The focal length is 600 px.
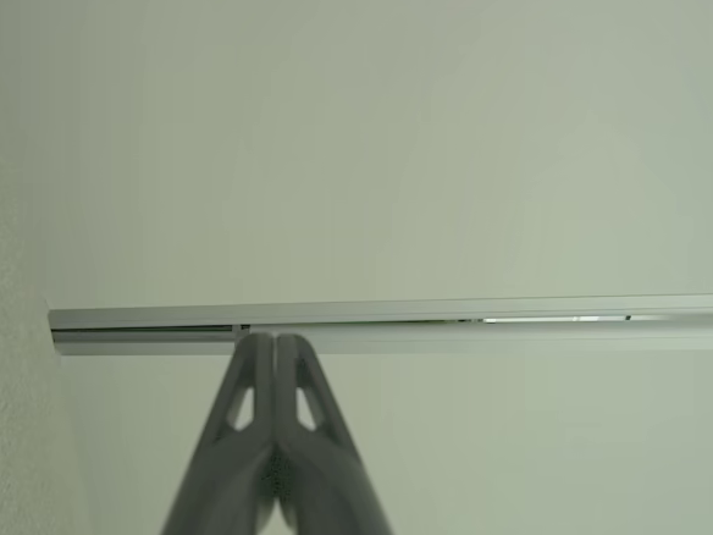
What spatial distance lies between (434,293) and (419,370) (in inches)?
4.31

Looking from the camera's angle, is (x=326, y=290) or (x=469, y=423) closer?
(x=326, y=290)

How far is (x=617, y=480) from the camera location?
86.6 cm

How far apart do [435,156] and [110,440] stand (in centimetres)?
55.3

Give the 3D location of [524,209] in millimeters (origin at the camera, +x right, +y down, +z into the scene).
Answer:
(190, -66, 716)

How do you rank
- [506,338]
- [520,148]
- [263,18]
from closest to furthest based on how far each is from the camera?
[263,18], [520,148], [506,338]

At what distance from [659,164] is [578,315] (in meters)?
0.196

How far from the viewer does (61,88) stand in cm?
60.8

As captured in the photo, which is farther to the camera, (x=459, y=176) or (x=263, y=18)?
(x=459, y=176)

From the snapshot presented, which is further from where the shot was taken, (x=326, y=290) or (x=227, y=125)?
(x=326, y=290)

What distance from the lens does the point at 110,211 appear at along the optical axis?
65.7 centimetres

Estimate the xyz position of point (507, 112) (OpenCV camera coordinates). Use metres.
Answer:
(0.160, -0.166, 0.675)

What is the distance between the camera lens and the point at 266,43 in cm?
62.2

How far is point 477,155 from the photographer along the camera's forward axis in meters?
0.687

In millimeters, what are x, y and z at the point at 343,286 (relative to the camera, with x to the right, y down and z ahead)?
(-17, 23, 721)

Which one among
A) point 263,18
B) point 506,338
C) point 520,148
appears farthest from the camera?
point 506,338

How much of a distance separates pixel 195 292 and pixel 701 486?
2.524 ft

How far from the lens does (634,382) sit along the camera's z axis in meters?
0.819

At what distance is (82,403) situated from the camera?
0.738 metres

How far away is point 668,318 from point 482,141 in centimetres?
34.2

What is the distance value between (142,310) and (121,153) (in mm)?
190

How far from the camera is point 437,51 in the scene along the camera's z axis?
0.646 m

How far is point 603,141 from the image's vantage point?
2.291 feet
